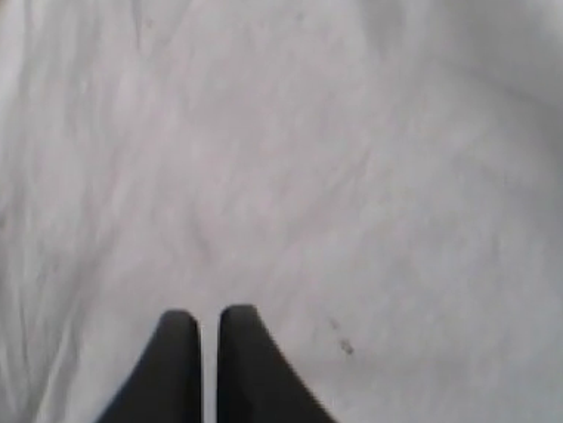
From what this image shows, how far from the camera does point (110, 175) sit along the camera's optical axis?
0.930 ft

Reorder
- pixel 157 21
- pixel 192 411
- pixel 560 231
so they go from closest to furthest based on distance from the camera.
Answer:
pixel 192 411 < pixel 560 231 < pixel 157 21

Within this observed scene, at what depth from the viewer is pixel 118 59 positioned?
0.928 ft

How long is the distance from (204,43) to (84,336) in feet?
0.409

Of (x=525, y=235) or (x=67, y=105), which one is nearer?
(x=525, y=235)

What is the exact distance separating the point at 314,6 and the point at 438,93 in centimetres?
5.3

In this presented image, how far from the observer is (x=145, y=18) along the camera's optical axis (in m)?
0.278

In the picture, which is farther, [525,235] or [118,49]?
[118,49]

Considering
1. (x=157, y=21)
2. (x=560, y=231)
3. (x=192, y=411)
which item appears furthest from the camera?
(x=157, y=21)

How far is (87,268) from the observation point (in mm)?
288

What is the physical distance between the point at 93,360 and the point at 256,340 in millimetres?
199

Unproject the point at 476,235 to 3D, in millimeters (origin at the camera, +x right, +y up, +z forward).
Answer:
(59, -7, 234)

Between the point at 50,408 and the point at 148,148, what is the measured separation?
113 millimetres

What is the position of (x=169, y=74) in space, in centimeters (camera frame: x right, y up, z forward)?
(-4.3, 5.2, 27.4)

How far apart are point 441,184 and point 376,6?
63 mm

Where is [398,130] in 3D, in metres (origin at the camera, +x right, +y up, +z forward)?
(0.038, 0.026, 0.242)

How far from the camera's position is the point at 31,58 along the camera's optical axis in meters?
0.299

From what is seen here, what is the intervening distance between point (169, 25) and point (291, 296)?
0.112 m

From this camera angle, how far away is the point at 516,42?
9.02 inches

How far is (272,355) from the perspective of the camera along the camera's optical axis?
0.330 feet

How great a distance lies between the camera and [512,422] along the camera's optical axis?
9.02 inches

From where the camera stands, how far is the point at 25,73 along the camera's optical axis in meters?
0.300
